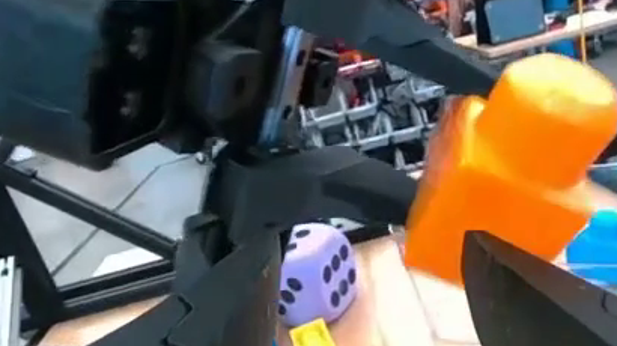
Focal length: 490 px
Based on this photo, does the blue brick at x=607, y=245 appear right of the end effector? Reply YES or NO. YES
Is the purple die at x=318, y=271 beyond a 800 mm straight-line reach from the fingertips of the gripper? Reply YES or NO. NO
